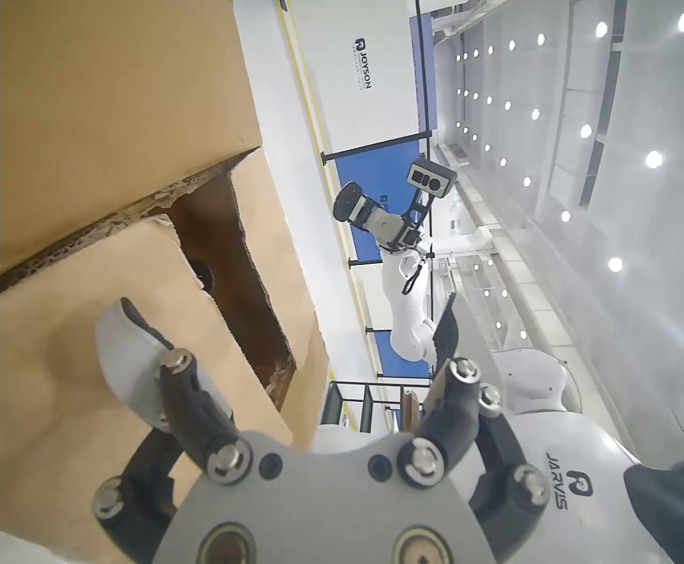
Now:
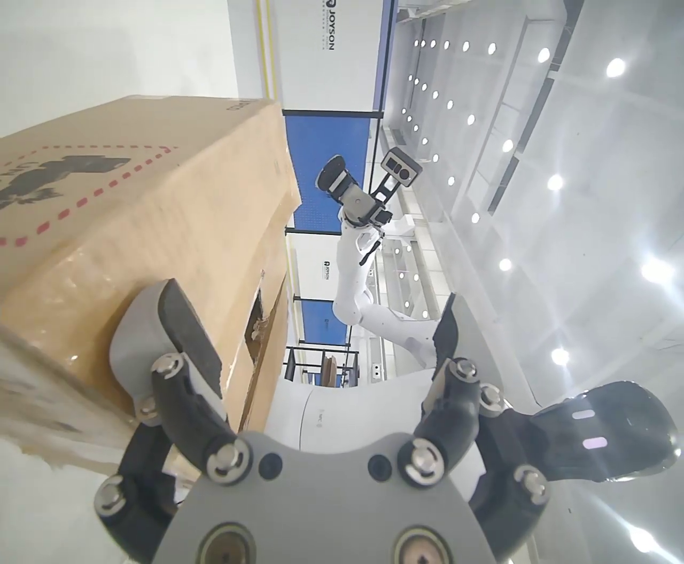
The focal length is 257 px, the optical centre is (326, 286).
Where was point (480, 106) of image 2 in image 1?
[543, 98]
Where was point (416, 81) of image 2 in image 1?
[465, 93]
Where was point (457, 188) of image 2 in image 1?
[536, 188]
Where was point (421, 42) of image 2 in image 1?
[463, 56]
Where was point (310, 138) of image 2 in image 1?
[362, 172]
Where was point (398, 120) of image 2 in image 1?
[454, 135]
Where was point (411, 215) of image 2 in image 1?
[486, 226]
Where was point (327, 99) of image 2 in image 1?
[372, 134]
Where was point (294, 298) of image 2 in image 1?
[366, 330]
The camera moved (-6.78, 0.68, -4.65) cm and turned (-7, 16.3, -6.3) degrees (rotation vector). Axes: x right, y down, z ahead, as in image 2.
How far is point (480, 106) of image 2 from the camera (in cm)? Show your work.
Same point in image 1: (543, 98)
Lens distortion: too large to triangulate
Depth by eye ≈ 516.0 cm
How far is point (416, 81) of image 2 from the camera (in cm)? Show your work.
Same point in image 1: (465, 93)
Lens distortion: too large to triangulate
Depth by eye ≈ 621.3 cm
